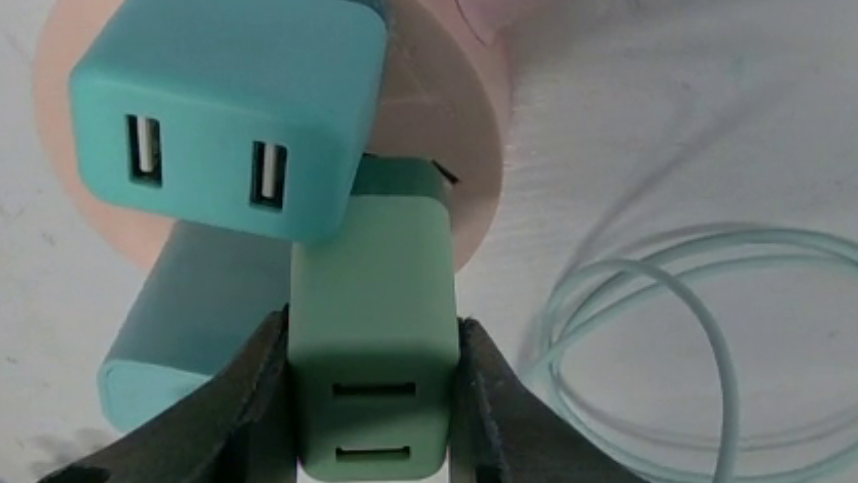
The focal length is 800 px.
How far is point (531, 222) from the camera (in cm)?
20.8
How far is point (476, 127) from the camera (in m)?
0.157
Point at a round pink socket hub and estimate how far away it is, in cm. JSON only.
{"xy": [447, 95], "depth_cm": 15.2}
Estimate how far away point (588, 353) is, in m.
0.239
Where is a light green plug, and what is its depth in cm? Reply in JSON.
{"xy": [373, 310], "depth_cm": 12.2}
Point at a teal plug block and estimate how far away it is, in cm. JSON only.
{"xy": [224, 95], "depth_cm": 10.8}
